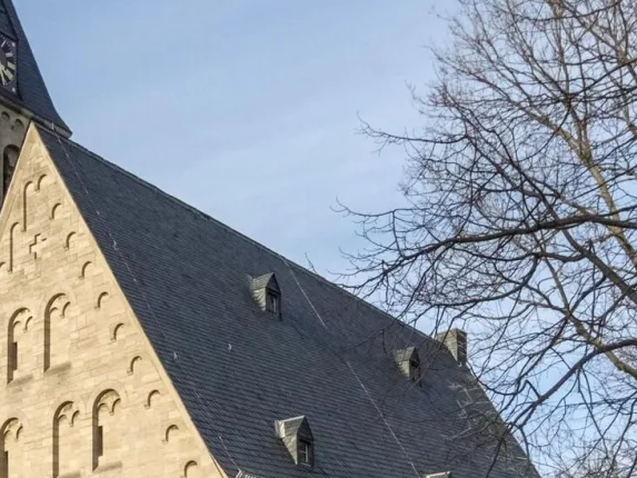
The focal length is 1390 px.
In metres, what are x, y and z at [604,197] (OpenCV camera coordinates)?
(2.64, -0.37, 13.52)

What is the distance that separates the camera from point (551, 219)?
37.7 ft

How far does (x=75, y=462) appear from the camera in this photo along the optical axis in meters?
27.7

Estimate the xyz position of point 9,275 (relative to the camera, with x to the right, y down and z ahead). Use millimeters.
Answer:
(-6753, 762, 30067)

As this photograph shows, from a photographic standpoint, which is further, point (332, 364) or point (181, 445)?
point (332, 364)

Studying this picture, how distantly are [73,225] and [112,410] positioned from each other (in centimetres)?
428

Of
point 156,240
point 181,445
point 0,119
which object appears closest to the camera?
point 181,445

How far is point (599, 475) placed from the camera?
11.0 meters

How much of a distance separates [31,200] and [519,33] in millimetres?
17559

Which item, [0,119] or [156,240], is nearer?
[156,240]

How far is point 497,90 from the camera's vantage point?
41.1ft

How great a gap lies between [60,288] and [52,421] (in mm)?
2849

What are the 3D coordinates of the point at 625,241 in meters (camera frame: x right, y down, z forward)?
(2.61, 0.04, 12.43)

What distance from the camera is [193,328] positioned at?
29.2 meters

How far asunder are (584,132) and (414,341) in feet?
95.8

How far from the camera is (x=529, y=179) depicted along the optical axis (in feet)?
36.8

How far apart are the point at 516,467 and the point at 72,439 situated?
1676 centimetres

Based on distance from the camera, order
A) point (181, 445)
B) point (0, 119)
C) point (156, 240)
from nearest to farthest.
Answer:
1. point (181, 445)
2. point (156, 240)
3. point (0, 119)

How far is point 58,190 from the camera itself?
29.8 meters

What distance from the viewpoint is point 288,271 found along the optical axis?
1502 inches

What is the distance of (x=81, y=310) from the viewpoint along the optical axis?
2842cm

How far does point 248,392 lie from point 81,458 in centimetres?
375
